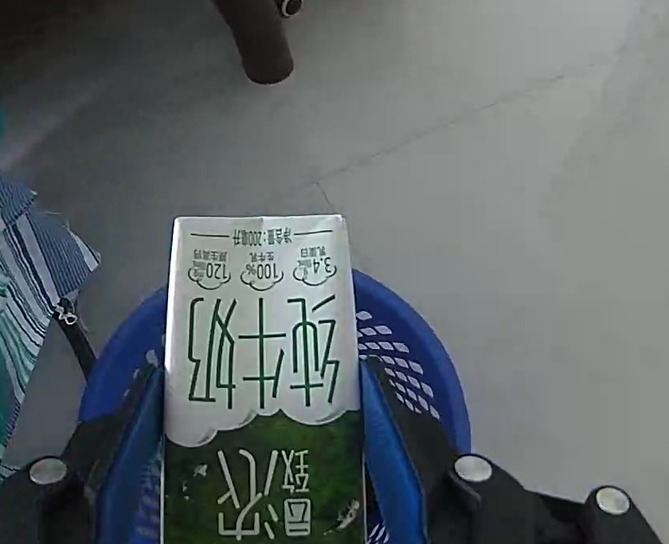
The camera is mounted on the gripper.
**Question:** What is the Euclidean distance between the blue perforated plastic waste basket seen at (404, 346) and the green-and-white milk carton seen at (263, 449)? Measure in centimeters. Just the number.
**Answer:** 23.8

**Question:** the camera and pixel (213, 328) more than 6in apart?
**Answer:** no

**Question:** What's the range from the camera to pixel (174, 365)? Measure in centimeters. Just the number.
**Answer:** 11.1

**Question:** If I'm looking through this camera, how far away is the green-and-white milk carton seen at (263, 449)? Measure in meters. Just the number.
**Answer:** 0.106

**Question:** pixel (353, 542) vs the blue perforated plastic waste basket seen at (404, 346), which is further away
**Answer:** blue perforated plastic waste basket seen at (404, 346)

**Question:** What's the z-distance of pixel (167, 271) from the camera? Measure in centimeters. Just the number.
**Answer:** 60.0

